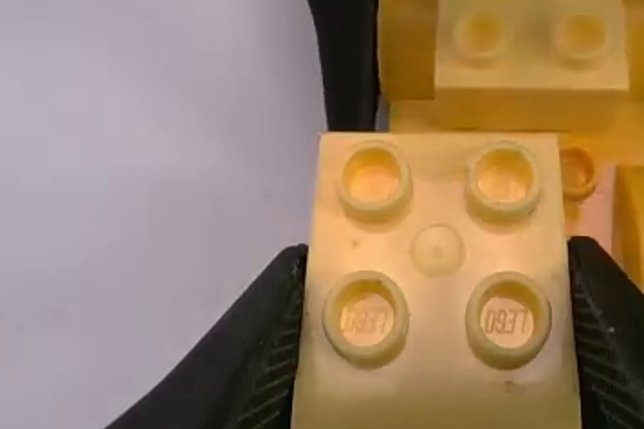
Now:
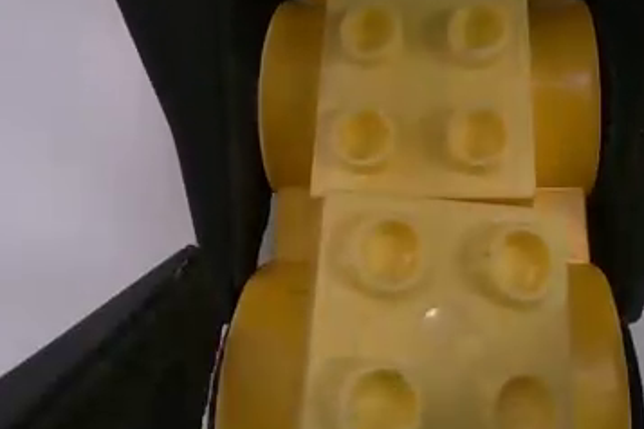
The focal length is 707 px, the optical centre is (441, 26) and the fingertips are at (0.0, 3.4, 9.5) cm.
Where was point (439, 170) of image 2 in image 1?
[545, 66]
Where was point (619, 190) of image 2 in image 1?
out of view
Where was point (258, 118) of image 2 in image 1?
[377, 37]
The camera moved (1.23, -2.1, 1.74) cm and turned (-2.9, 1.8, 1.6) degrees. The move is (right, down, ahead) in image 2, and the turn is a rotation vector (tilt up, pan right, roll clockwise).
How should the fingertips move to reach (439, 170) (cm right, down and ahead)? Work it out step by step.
Same point in image 1: (545, 66)
Lens distortion: small
Without the rotation = (545, 66) rotated by (2.9, -1.8, -1.6) degrees = (523, 27)
Parallax in y = 27 - 170 = -143 px
Pixels from centre = 27 - 26 = 1 px
Depth = (focal length * move down - pixels from centre * move ahead) / parallax = (707 * (-2.1) - 1 * 1.74) / (-143) = (-1484.7 - 1.74) / (-143) = -1486.44 / (-143) = 10.4 cm
Right of the camera = (x - centre x) * depth / focal length = (439 - 441) * 10.4 / 707 = 0.0 cm
Down from the camera = (y - centre y) * depth / focal length = (170 - 26) * 10.4 / 707 = 2.1 cm
From the fingertips = (right, down, depth) - fingertips = (0.0, 2.1, 10.4) - (0.0, 3.4, 9.5) = (0.0, -1.3, 0.9) cm
Between the fingers? maybe
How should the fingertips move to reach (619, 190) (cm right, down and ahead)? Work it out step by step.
Same point in image 1: out of view, so can't triangulate
Depth ≈ 11.0 cm
Right of the camera = (x - centre x) * depth / focal length = (619 - 441) * 11.0 / 707 = 2.8 cm
Down from the camera = (y - centre y) * depth / focal length = (190 - 26) * 11.0 / 707 = 2.6 cm
From the fingertips = (right, down, depth) - fingertips = (2.8, 2.6, 11.0) - (0.0, 3.4, 9.5) = (2.8, -0.8, 1.5) cm
Between the fingers? no
